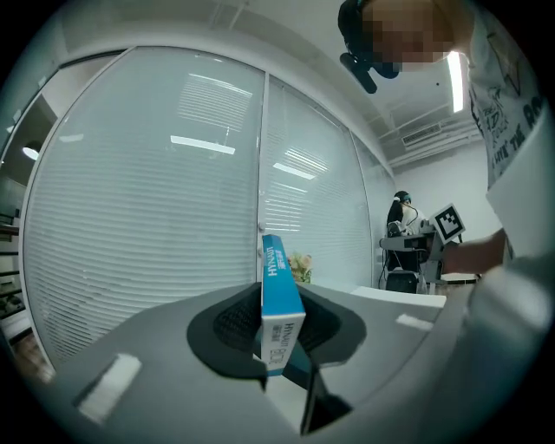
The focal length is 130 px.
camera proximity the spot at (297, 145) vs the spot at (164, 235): The spot at (164, 235).
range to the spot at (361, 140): 1383 millimeters.
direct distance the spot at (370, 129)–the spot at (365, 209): 2215 millimeters.
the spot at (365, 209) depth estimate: 1028 millimeters.
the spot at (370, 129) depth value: 1939 millimeters.
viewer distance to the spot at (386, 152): 2209 millimeters.
